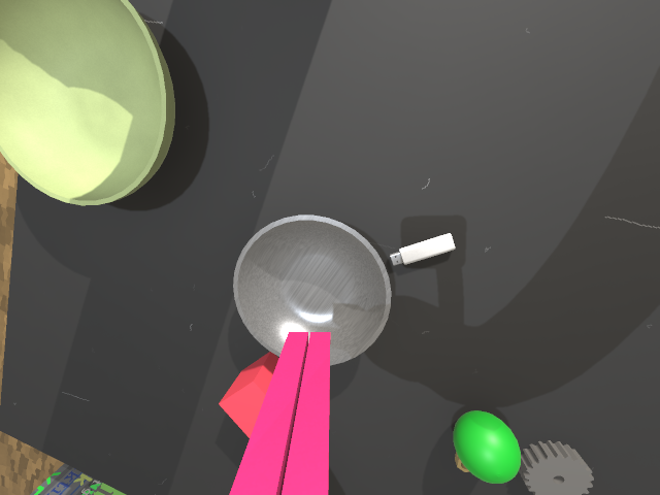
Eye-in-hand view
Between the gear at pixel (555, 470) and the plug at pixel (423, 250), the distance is 185mm.
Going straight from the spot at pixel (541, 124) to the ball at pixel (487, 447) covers 197mm.
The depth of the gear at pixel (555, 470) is 188mm.
